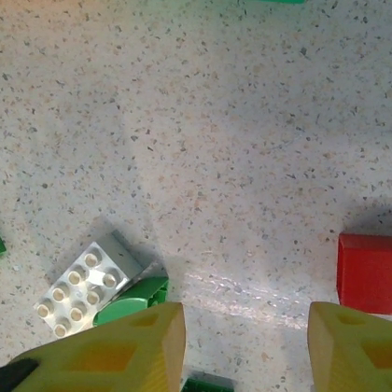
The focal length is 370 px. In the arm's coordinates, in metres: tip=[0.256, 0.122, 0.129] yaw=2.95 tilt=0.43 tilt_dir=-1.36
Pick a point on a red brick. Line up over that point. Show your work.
Red brick: pixel (383, 272)
Where the gripper would land: (281, 230)
Gap right in the image ~ 0.051 m
Gap up in the image ~ -0.014 m
Image right, in the arm's axes = (cos(yaw), sin(yaw)) = (cos(2.95), sin(2.95)) = (-0.982, 0.190)
Image up, in the arm's axes = (-sin(yaw), cos(yaw)) = (-0.190, -0.982)
Move = gap right * image right + gap up * image up = 0.051 * (-0.982, 0.190) + (-0.014) * (-0.190, -0.982) = (-0.047, 0.023) m
Target = tip + move = (0.256, 0.122) + (-0.047, 0.023) = (0.209, 0.145) m
Distance to move = sqrt((-0.047)**2 + 0.023**2) = 0.052 m
Lined up before moving (within 0.02 m)? 0.052 >= 0.02, so no
